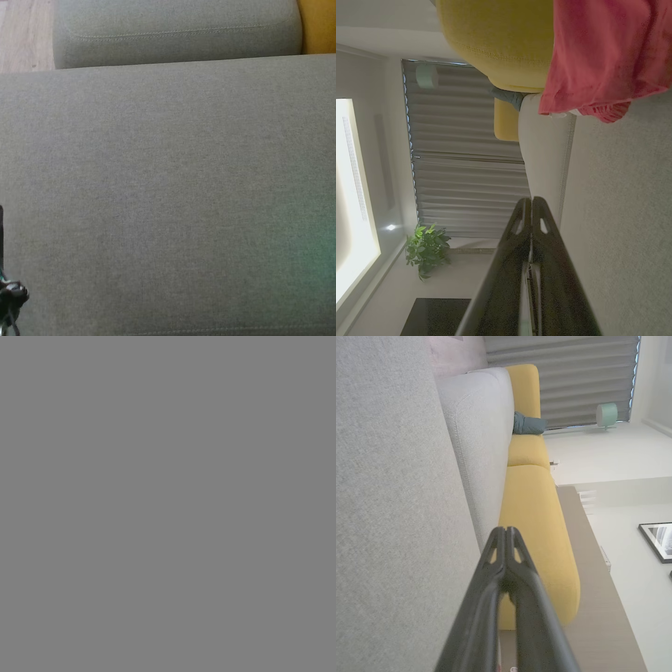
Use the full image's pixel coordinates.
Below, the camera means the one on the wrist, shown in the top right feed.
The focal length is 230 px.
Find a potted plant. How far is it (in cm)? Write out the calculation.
Location: (426, 250)
Endpoints: (407, 261), (445, 235)
Size in the image = √((445 − 407)² + (261 − 235)²) = 46 px
True size ≈ 71.1 cm
Distance = focal length × true size / size in the image = 230 × 71.1 / 46 = 355.5 cm
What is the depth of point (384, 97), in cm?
347.2
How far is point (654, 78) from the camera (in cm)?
12.3
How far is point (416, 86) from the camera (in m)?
3.521
